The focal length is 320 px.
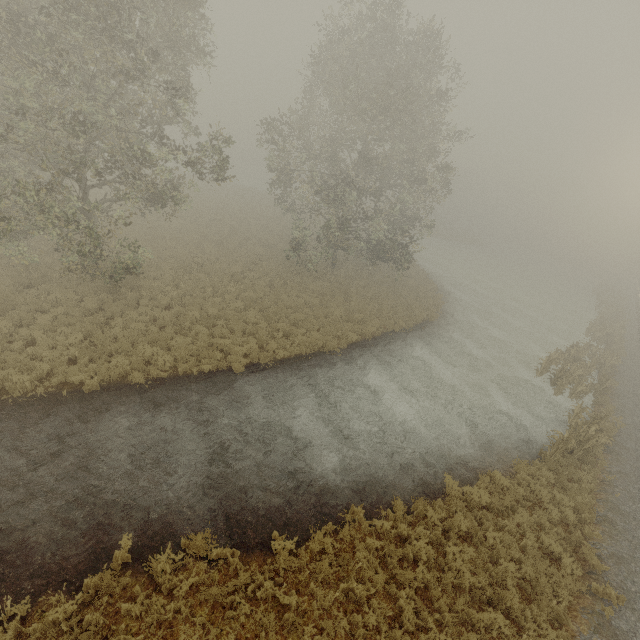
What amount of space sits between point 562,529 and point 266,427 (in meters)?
10.9

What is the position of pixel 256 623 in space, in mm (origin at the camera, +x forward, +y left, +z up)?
(7039, 1397, -6676)

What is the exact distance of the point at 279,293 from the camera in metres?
20.7

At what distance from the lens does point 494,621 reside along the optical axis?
25.6 feet

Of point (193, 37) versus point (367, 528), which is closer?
point (367, 528)

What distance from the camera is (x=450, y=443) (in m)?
13.5

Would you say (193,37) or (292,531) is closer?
(292,531)

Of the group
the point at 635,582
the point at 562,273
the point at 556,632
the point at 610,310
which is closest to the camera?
the point at 556,632

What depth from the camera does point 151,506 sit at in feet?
28.2

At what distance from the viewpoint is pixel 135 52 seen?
40.2 ft

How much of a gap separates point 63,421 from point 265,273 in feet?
51.3

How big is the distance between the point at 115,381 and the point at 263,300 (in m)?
8.95

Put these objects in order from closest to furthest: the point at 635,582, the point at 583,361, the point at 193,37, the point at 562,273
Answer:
the point at 635,582 < the point at 193,37 < the point at 583,361 < the point at 562,273

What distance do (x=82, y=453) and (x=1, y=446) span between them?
207cm

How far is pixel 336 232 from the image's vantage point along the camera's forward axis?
21266 millimetres

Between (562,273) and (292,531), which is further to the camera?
(562,273)

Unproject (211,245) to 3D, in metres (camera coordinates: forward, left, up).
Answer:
(25.75, 8.73, 5.99)

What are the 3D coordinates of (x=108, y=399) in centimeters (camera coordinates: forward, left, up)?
(1120, 740, -278)

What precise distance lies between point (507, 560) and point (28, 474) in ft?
44.4

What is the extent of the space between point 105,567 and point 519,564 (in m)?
11.1

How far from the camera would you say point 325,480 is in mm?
10547

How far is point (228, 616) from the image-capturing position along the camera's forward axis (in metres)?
7.00

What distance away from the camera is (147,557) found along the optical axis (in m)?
7.60
